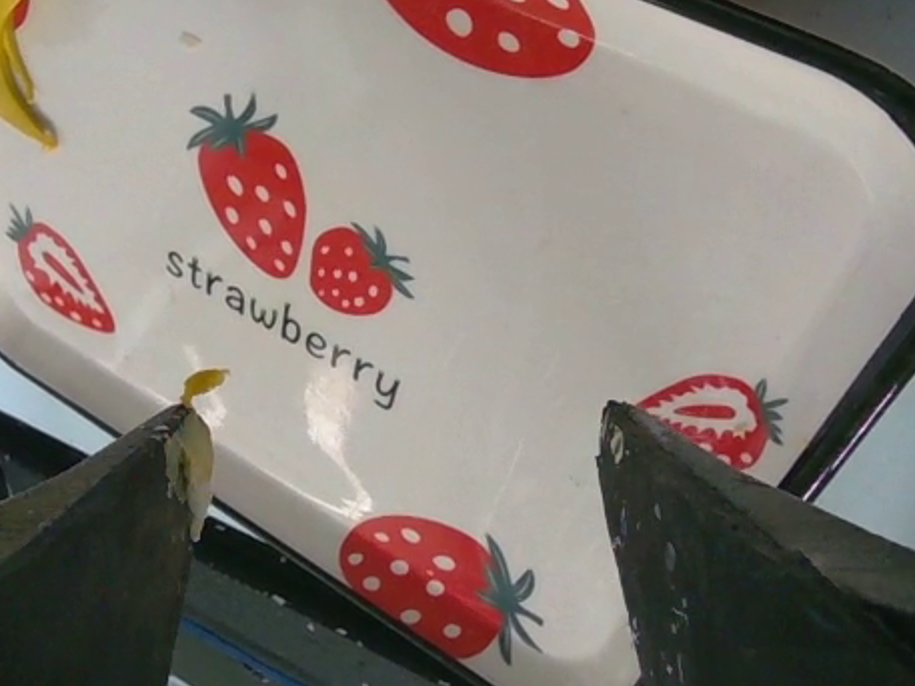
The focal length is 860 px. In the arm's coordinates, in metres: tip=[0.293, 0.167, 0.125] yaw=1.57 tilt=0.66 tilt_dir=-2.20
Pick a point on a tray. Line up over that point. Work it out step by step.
Tray: at (671, 237)
Spot straight below the gripper: (620, 214)
Gap right in the picture ≈ 0.014 m
Gap up in the picture ≈ -0.003 m
Picture right, in the arm's axes = (cos(yaw), sin(yaw)) = (cos(1.57), sin(1.57)) = (0.001, 1.000)
Picture up, in the arm's axes = (-sin(yaw), cos(yaw)) = (-1.000, 0.001)
Move = gap right × picture right + gap up × picture up = 0.014 × (0.001, 1.000) + (-0.003) × (-1.000, 0.001) = (0.003, 0.014) m
Target = tip + move = (0.293, 0.167) + (0.003, 0.014) = (0.296, 0.181) m
Length of the move = √(0.003² + 0.014²) = 0.014 m
Lined up before the move (within 0.02 m)? 0.014 < 0.02, so yes
